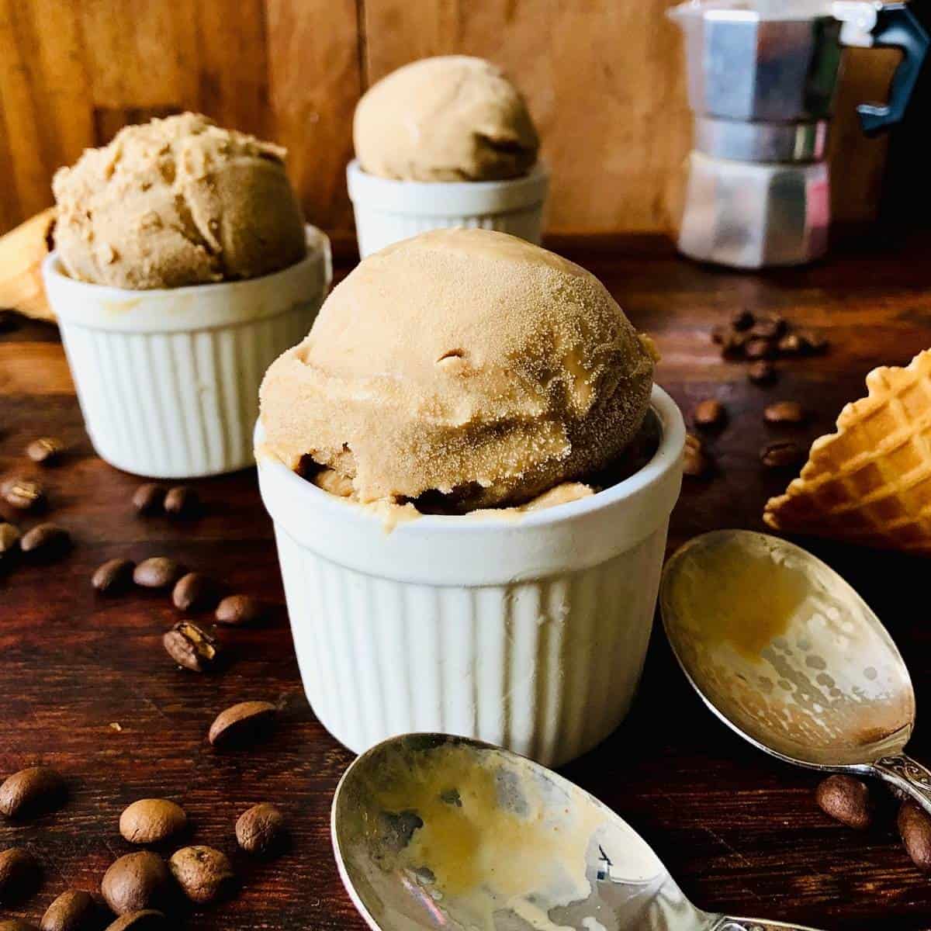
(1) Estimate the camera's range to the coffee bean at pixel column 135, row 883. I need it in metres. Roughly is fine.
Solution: The camera is 0.22 metres from the coffee bean at pixel column 135, row 883.
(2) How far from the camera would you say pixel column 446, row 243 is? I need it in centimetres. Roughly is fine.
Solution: 25 centimetres, roughly.
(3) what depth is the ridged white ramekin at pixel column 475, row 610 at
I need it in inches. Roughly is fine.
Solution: Depth: 9 inches.
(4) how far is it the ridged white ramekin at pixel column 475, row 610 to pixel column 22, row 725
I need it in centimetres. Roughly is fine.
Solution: Roughly 9 centimetres.
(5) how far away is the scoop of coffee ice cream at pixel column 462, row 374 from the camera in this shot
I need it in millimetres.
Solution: Depth: 231 millimetres.
